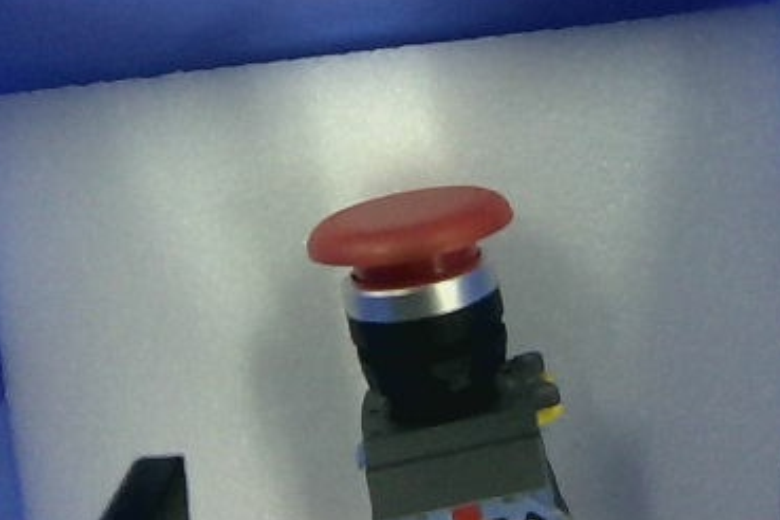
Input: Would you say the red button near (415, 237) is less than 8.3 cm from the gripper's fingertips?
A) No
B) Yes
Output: B
